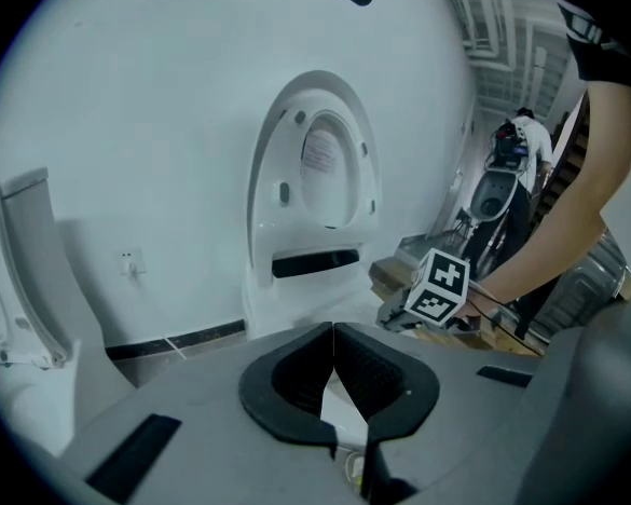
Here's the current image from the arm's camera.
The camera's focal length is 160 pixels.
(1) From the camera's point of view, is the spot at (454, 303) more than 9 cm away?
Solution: yep
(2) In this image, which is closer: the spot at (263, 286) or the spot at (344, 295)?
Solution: spot at (263, 286)
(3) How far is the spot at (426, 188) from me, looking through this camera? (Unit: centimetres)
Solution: 118.8
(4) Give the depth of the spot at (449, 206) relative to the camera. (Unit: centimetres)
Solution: 203.2
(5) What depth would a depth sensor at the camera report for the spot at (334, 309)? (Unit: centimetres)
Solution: 55.9
